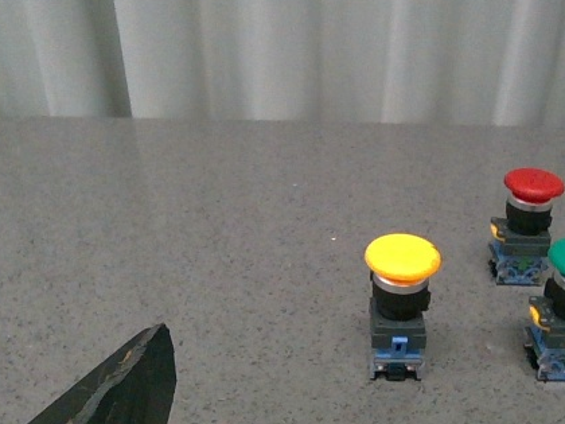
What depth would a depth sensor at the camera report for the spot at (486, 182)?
20.2 inches
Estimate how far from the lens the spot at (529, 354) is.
11.9 inches
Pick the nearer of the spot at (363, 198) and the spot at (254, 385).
the spot at (254, 385)
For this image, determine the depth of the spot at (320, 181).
20.7 inches
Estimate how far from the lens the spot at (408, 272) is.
10.0 inches
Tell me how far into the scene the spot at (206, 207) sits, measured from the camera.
19.0 inches
